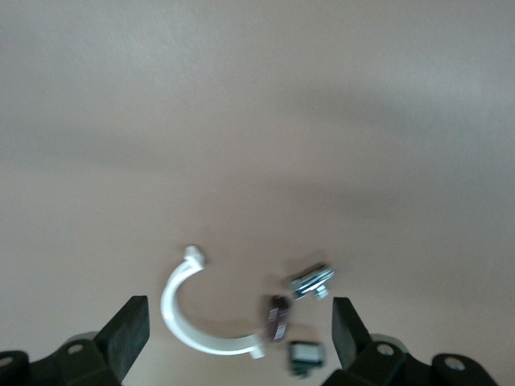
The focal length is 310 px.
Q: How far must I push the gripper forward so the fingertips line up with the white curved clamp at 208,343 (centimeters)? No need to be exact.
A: About 28 centimeters.
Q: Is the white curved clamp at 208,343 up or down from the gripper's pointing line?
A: Down.
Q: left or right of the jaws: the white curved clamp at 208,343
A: Left.
